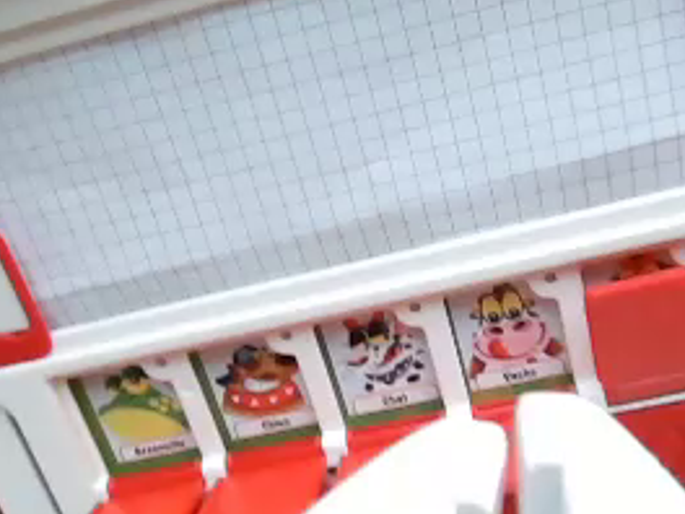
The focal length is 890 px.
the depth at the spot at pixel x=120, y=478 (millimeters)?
It's about 230 mm away.
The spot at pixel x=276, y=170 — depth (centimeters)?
Maybe 19.8 cm.
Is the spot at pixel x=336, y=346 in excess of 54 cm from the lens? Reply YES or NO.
NO
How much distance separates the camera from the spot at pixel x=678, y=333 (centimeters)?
Looks like 19.5 cm.
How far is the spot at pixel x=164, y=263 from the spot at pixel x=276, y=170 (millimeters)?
Best guess: 35 mm.
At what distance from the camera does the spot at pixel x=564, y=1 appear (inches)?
7.1 in.
